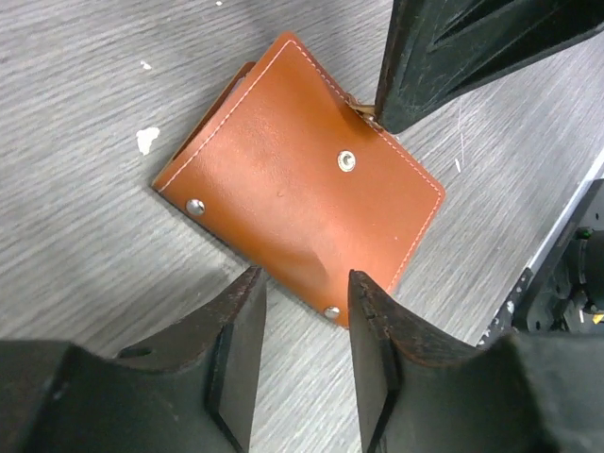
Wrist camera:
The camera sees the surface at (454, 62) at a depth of 6 in.
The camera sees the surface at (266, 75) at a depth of 6 in.
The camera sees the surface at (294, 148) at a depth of 6 in.
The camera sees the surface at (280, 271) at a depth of 6 in.
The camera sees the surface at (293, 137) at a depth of 6 in.
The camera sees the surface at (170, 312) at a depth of 6 in.
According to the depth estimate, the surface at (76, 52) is 5 in from the camera.
